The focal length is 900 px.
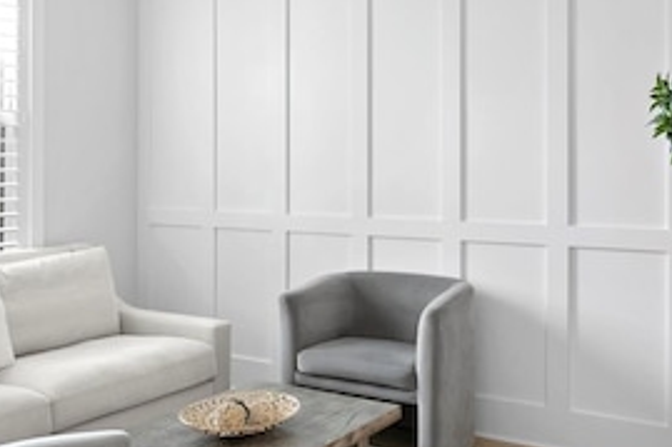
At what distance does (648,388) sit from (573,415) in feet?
1.08

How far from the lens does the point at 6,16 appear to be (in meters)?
4.17

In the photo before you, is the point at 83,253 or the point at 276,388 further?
the point at 83,253

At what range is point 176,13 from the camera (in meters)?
4.92

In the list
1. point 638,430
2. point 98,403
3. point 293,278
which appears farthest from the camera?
point 293,278

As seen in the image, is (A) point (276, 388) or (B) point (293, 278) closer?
(A) point (276, 388)

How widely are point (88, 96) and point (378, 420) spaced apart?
259 centimetres

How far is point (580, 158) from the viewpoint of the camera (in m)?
3.98

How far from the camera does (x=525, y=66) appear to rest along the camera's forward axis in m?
4.04

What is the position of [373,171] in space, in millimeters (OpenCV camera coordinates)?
(168, -258, 4420)

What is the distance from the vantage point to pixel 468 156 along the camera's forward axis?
13.7 feet

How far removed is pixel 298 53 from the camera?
4570mm

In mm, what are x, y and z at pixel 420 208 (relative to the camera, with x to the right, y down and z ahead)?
(382, -76, 4326)

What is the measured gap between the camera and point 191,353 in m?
3.88

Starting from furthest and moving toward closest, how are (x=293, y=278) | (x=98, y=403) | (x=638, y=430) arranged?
(x=293, y=278) > (x=638, y=430) > (x=98, y=403)

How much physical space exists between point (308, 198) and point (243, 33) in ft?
3.12

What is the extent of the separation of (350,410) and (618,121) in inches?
67.3

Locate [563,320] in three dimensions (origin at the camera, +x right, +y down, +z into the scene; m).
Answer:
(0.94, 0.40, 4.05)

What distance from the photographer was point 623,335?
156 inches

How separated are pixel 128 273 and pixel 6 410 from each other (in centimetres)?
217

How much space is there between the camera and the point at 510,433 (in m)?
4.21

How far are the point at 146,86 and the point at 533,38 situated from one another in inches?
86.1

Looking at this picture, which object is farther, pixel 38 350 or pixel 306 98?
pixel 306 98
